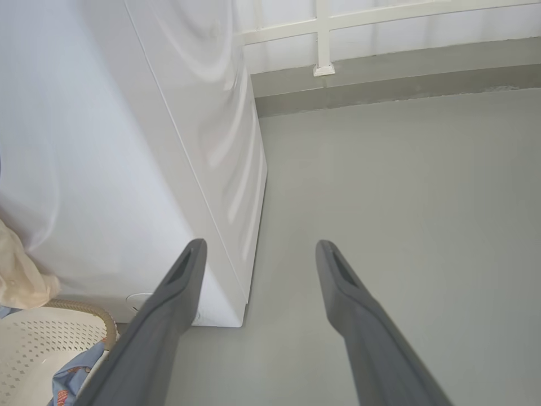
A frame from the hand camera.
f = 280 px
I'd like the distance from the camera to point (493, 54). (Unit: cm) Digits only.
94.3
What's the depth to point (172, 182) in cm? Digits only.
24.1
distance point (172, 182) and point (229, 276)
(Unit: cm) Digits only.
18.4
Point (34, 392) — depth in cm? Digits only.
40.7
